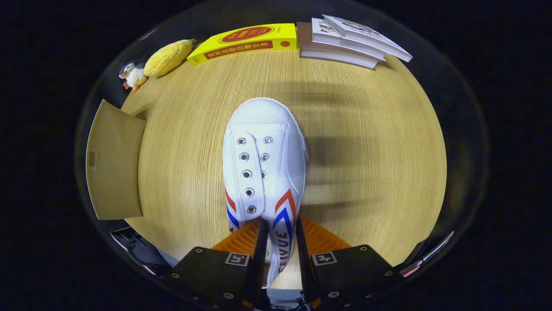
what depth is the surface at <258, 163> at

It's 119mm away.

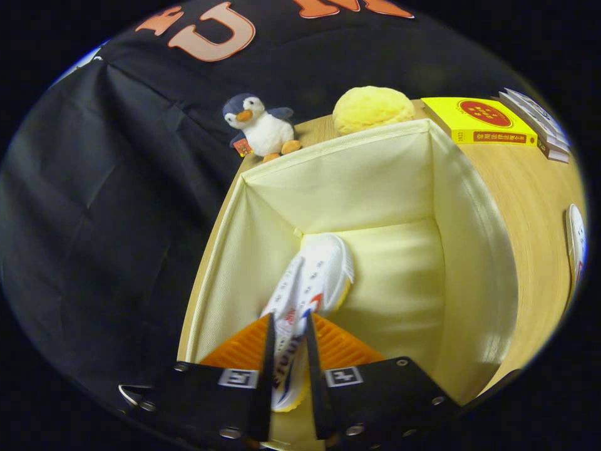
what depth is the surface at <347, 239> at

It's 284mm away.

